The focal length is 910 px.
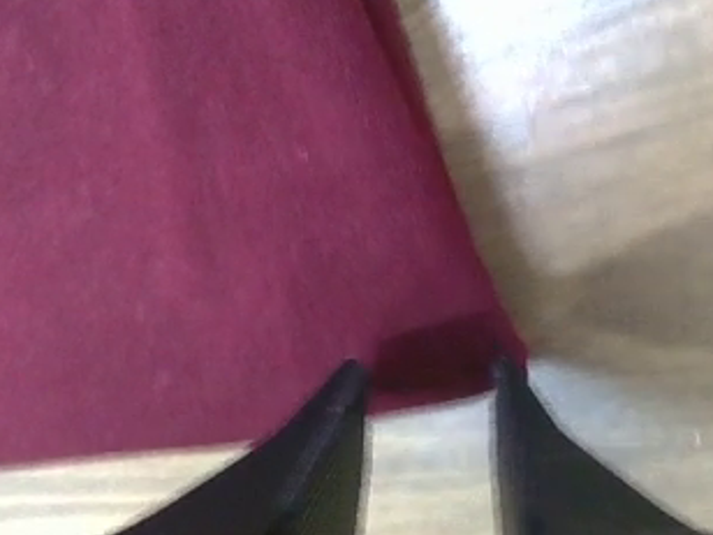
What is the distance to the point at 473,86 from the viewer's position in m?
0.143

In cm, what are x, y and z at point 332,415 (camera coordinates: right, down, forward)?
(-0.3, 1.9, 12.0)

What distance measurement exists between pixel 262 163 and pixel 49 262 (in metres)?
0.059

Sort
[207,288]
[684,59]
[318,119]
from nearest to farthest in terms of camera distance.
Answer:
[684,59]
[318,119]
[207,288]

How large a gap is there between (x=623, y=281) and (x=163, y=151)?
0.083 metres

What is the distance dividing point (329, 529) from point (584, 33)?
79 mm

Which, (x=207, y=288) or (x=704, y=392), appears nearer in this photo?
(x=704, y=392)

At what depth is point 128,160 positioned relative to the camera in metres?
0.171

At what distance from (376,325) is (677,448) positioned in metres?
0.056

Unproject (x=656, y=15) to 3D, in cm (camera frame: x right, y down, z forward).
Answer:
(4.3, -3.6, 12.6)

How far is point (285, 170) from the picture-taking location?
0.509 feet

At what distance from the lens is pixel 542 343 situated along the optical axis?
15.4cm

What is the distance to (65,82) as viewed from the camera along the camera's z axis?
6.72 inches

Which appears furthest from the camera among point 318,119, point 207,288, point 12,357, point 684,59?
point 12,357

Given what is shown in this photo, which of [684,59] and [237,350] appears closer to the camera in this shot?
[684,59]

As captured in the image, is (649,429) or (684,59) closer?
(684,59)

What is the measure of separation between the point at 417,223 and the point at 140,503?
0.108 m

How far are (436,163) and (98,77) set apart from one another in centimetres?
6.4

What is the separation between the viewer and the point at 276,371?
0.173 m

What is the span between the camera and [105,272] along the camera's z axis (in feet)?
0.603

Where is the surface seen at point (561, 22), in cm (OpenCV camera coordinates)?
(3.1, -3.7, 13.3)

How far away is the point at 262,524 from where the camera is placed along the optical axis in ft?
0.278

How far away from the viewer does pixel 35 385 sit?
206 millimetres
